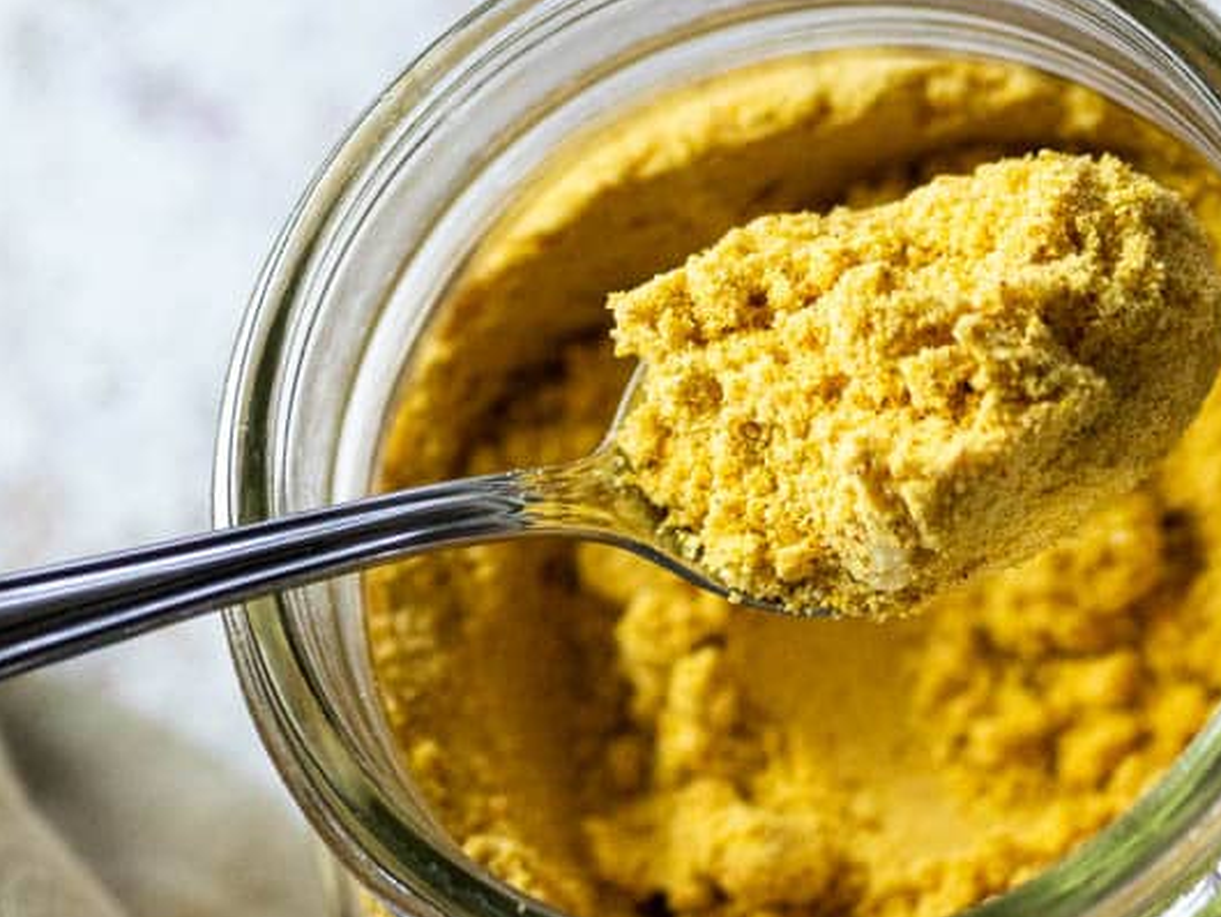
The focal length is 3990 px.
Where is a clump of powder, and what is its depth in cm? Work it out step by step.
Location: (918, 376)
Endpoints: (636, 475), (1215, 273)
Size in the image = sqrt((1215 - 636)**2 + (475 - 273)**2) = 613 px
Real size ~ 4.4 cm
Distance = focal length * real size / size in the image = 3990 * 4.4 / 613 = 28.6 cm
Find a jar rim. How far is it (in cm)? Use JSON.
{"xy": [1127, 858], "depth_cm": 27.7}
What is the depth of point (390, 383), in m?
0.314
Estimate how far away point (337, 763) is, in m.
0.286
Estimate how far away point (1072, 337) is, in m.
0.279
